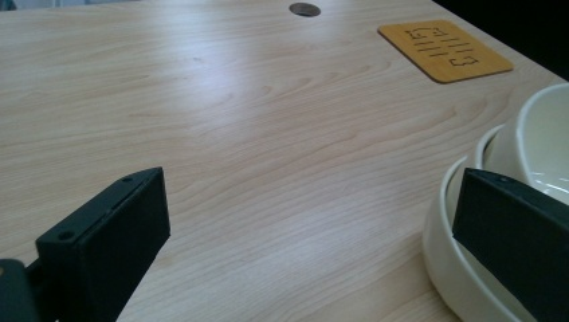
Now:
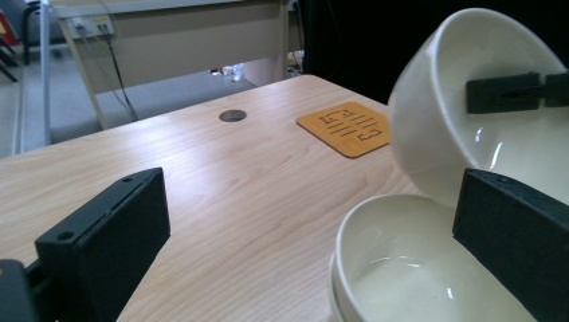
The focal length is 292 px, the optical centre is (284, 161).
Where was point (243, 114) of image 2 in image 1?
[317, 10]
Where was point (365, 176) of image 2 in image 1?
[454, 105]
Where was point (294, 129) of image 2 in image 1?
[375, 38]
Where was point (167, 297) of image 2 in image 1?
[232, 182]
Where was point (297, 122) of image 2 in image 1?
[379, 31]
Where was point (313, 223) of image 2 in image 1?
[392, 142]
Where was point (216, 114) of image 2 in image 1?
[286, 5]
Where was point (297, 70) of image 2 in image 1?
out of view
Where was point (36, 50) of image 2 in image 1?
out of view
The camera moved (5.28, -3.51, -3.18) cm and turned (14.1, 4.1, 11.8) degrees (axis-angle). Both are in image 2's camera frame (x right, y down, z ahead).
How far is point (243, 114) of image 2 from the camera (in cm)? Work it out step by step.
Match in image 1: (317, 10)
Lens distortion: small
Corrected for the turn = (317, 10) rotated by (-14.1, -4.1, -11.8) degrees = (272, 91)
Parallax in x = 272 − 243 = 29 px
Pixels from centre = 272 − 284 = -12 px
Depth = (focal length × move right − pixels from centre × move ahead) ÷ parallax = (292 × 5.28 − (-12) × (-3.18)) ÷ 29 = (1541.76 − 38.16) ÷ 29 = 1503.6 ÷ 29 = 51.8 cm
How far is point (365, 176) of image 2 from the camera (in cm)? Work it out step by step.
Match in image 1: (454, 105)
Lens distortion: small
Corrected for the turn = (454, 105) rotated by (-14.1, -4.1, -11.8) degrees = (416, 149)
Parallax in x = 416 − 365 = 51 px
Pixels from centre = 416 − 284 = 132 px
Depth = (focal length × move right − pixels from centre × move ahead) ÷ parallax = (292 × 5.28 − 132 × (-3.18)) ÷ 51 = (1541.76 − (-419.76)) ÷ 51 = 1961.52 ÷ 51 = 38.5 cm
